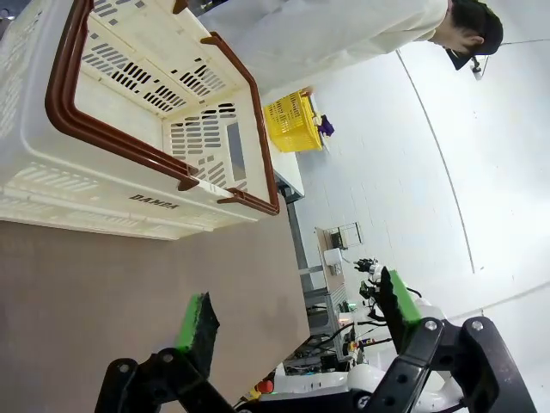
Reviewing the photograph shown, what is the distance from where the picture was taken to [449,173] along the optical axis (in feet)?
14.03

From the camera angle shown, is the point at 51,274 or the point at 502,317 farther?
the point at 502,317

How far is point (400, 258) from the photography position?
4.45 metres

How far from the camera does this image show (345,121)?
500.4 cm

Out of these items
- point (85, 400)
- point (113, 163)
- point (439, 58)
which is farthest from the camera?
point (439, 58)

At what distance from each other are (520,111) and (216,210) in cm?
565.0

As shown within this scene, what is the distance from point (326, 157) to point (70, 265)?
499.4 cm

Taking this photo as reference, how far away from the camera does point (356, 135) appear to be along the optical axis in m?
4.92

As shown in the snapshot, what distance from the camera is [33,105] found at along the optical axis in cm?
12.7

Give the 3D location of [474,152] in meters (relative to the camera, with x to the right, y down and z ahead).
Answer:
(3.136, -0.935, 4.141)

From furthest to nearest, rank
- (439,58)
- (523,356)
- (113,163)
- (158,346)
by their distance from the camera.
(439,58) → (523,356) → (158,346) → (113,163)

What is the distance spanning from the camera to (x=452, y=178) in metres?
4.25

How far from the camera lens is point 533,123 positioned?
12.240ft

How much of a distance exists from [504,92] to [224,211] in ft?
18.59

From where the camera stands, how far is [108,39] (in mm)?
329

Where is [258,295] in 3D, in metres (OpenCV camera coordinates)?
(-0.047, 0.224, 0.817)

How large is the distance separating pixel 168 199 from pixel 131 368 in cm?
22.0

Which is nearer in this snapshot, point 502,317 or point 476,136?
point 502,317

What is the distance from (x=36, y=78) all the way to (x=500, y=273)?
519.2 cm

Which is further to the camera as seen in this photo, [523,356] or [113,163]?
[523,356]

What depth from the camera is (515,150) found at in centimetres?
386.1

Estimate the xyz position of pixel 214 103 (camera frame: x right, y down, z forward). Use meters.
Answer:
(-0.112, -0.198, 0.540)

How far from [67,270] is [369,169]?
486.9cm
